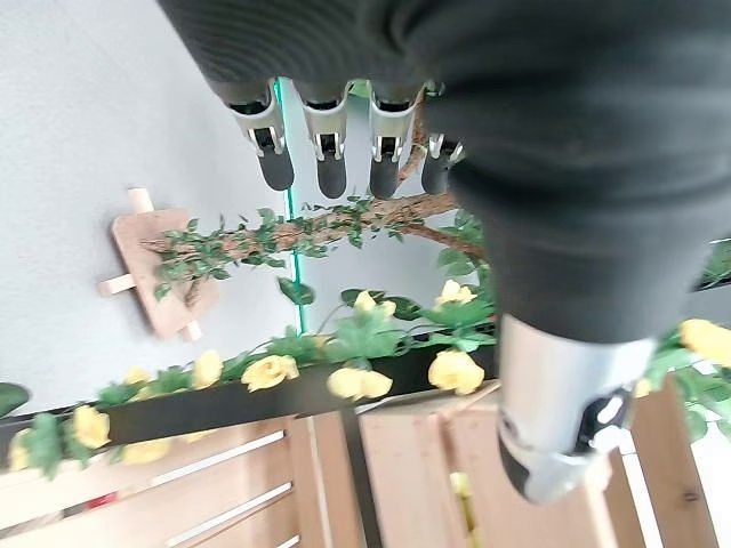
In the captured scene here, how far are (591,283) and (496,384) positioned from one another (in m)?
0.138

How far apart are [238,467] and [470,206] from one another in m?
0.470

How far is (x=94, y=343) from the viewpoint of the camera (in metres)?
0.835

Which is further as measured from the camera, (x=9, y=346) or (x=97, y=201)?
(x=97, y=201)

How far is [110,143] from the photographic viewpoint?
980 millimetres

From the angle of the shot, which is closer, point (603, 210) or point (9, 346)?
point (603, 210)

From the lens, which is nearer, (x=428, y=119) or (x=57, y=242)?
(x=428, y=119)

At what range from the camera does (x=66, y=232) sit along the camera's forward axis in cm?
83.3

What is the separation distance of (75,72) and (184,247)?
51.7cm

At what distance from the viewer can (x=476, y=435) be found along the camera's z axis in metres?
0.153

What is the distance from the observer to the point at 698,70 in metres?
0.039

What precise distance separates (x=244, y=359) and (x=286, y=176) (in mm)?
135

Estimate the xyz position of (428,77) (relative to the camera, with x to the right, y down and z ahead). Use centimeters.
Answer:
(0.9, -3.6, 6.0)

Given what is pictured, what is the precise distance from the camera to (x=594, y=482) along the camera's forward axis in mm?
124

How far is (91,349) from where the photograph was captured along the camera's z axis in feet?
2.715

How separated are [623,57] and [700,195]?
2.1cm

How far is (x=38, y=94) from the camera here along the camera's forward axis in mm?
832

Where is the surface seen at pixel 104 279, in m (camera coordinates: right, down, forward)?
(-0.666, -0.038, 0.887)

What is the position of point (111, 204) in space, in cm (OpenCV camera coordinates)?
(-69.3, -23.8, 94.8)

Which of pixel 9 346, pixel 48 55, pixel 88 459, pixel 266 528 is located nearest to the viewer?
pixel 88 459

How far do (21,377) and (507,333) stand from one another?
969 mm

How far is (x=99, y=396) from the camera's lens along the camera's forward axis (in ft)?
0.860

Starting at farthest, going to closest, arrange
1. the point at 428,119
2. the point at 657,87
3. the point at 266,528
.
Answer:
the point at 266,528, the point at 428,119, the point at 657,87
